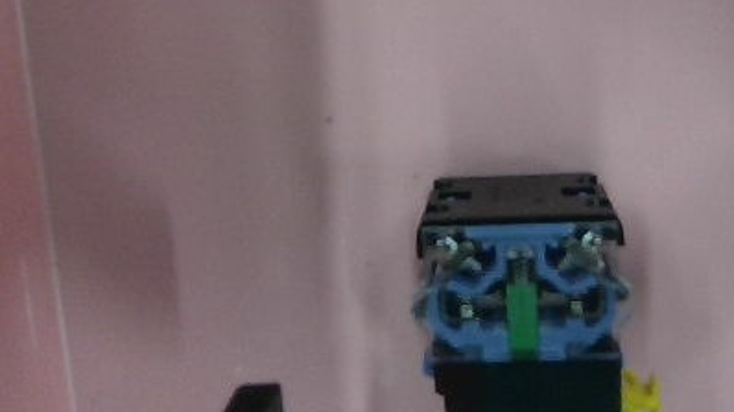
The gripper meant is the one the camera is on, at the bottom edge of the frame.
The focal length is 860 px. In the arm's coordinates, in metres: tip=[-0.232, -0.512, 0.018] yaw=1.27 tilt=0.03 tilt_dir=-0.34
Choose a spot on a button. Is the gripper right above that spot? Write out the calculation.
Button: at (520, 327)
Where the gripper would land: (539, 398)
Error right in the image ≈ -0.003 m
Error up in the image ≈ 0.020 m
Image right, in the arm's axes = (cos(yaw), sin(yaw)) = (cos(1.27), sin(1.27)) = (0.296, 0.955)
Image up, in the arm's axes = (-sin(yaw), cos(yaw)) = (-0.955, 0.296)
Move = error right · image right + error up · image up = -0.003 · (0.296, 0.955) + 0.020 · (-0.955, 0.296) = (-0.020, 0.003) m
New position = tip + move = (-0.232, -0.512) + (-0.020, 0.003) = (-0.252, -0.509) m
Length of the move = √((-0.020)² + 0.003²) = 0.02022 m
Lined up (within 0.02 m)? 0.02022 ≥ 0.02, so no
